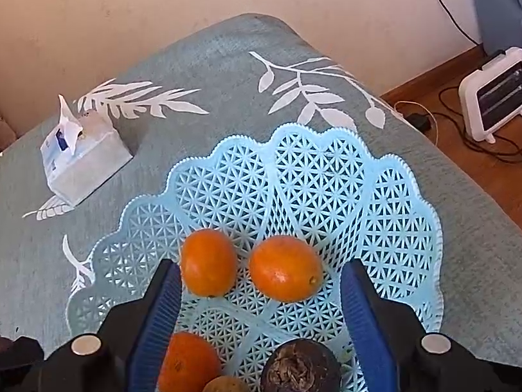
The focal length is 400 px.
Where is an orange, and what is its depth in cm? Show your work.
Location: (285, 267)
Opposite edges: (248, 269), (323, 269)
Size in the image = 323 - 248 = 75 px
True size ≈ 4.1 cm
Depth = focal length × true size / size in the image = 400 × 4.1 / 75 = 21.9 cm
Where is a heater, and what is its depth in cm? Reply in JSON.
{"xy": [497, 94], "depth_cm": 106.8}
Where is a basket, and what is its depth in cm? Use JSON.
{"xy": [314, 161], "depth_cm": 23.7}
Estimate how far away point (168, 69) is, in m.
0.534
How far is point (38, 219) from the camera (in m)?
0.416
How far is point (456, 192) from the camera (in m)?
0.220
